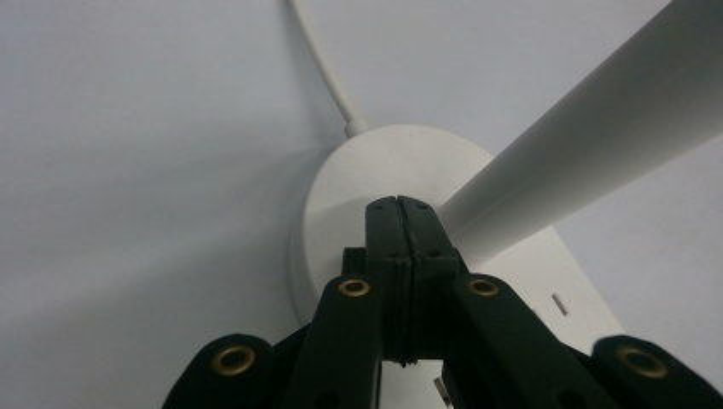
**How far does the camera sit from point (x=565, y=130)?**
~7.2 cm

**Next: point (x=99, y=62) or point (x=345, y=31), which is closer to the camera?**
point (x=99, y=62)

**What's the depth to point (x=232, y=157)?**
~14.8 cm

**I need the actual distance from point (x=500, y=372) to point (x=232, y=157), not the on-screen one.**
~12.6 cm

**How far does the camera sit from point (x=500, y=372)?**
~5.2 cm

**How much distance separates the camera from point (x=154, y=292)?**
~11.8 cm

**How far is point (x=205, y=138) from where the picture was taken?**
~14.8 cm

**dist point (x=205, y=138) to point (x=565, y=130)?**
~12.8 cm

